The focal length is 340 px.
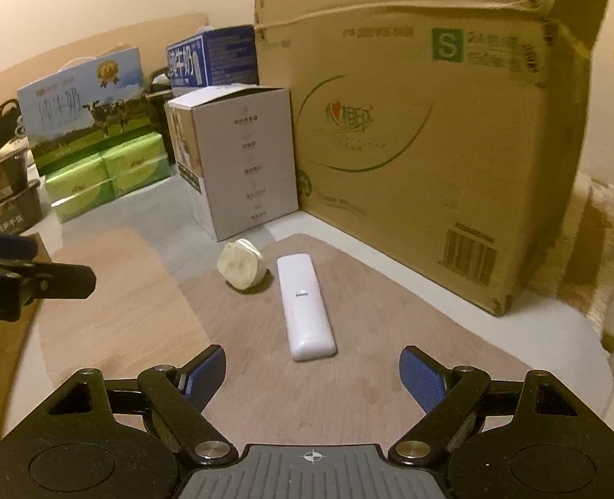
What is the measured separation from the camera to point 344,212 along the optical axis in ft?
1.391

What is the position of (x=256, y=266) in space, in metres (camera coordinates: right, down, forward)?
(-0.051, 0.017, 0.345)

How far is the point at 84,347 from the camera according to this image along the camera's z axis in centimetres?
29.5

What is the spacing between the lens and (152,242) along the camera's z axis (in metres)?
0.460

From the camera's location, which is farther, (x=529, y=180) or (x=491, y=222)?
(x=491, y=222)

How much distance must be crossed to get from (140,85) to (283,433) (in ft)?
2.268

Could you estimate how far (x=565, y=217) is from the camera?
43.8 cm

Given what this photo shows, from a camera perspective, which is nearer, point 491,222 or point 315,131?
point 491,222

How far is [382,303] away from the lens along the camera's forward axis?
32.8 cm

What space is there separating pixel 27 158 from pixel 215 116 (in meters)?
0.547

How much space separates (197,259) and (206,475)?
1.271 feet

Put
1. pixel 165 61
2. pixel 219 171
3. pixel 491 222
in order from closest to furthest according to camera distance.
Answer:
pixel 491 222, pixel 219 171, pixel 165 61

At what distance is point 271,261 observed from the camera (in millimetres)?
399

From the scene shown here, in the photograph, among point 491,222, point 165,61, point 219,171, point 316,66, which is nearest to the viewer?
point 491,222

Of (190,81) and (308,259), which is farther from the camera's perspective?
(190,81)

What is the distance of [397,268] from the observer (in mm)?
372

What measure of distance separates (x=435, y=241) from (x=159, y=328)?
291 millimetres

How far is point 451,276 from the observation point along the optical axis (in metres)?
0.323

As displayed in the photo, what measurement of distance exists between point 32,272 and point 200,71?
46.0 centimetres

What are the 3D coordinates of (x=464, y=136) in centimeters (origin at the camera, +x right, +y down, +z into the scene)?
(12.8, -9.4, 25.0)

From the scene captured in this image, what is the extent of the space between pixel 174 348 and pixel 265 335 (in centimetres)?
8.9

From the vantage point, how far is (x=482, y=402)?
0.075m

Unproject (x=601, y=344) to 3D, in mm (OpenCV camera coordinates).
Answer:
(310, 94, 249)
